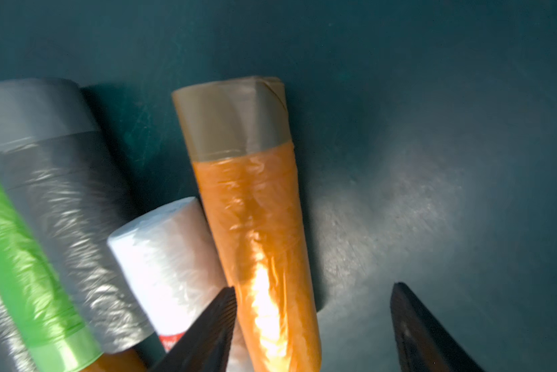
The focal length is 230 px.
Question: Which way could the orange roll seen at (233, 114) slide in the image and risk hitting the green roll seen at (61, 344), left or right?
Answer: left

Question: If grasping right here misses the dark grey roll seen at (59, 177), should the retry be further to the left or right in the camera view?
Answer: left

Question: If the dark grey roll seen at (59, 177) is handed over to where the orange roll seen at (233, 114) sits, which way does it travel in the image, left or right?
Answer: right

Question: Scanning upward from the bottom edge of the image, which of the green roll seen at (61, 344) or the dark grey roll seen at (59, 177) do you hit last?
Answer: the dark grey roll

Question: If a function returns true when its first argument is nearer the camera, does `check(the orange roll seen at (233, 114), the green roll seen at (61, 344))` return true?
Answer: yes

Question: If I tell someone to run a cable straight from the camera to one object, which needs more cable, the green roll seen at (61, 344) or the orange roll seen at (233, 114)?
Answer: the green roll

